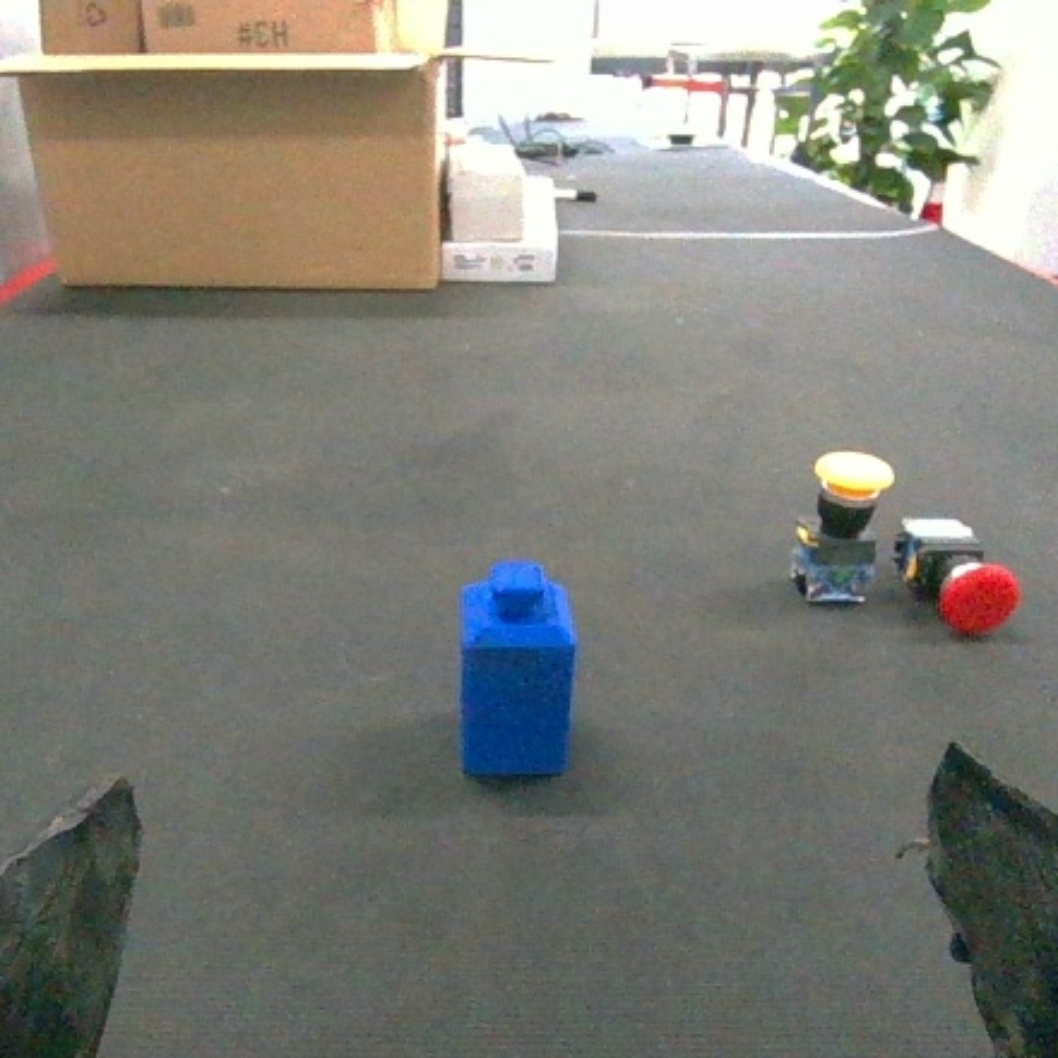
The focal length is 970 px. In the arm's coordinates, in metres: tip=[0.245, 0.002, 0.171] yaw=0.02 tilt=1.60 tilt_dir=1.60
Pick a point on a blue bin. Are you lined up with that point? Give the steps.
Blue bin: at (515, 614)
Going straight down, the gripper lands: below the image
Offset right in the image ≈ 0.018 m
Offset up in the image ≈ 0.267 m
Image right, in the arm's axes = (cos(yaw), sin(yaw)) = (cos(0.02), sin(0.02)) = (1.000, 0.020)
Image up, in the arm's axes = (-sin(yaw), cos(yaw)) = (-0.020, 1.000)
Move = offset right × image right + offset up × image up = 0.018 × (1.000, 0.020) + 0.267 × (-0.020, 1.000) = (0.013, 0.267) m
Goal = tip + move = (0.245, 0.002) + (0.013, 0.267) = (0.258, 0.269) m
Distance to move = √(0.013² + 0.267²) = 0.267 m
Lined up (within 0.02 m)? 0.267 ≥ 0.02, so no
